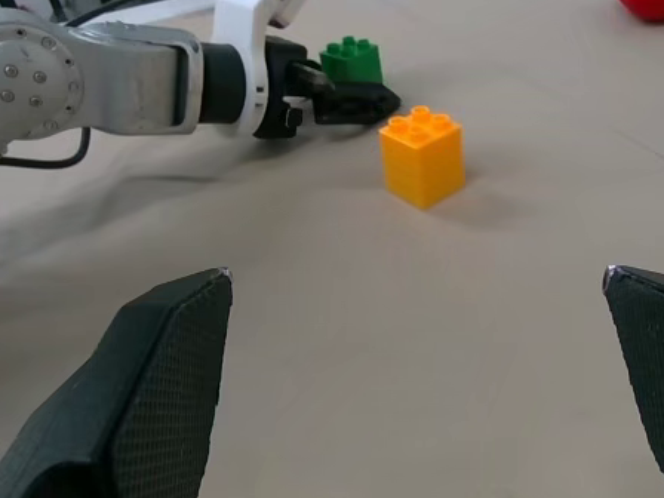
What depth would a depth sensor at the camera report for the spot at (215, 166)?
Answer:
14.7 in.
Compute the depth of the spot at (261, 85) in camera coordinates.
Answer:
14.1 in.
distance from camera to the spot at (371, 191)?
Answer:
12.8 in.
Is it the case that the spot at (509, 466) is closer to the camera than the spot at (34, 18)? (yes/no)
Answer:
Yes.
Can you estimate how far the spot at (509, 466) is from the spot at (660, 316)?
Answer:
4.7 in.
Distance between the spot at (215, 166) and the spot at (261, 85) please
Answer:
2.3 in.
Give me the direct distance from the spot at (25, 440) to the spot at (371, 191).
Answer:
10.8 in.
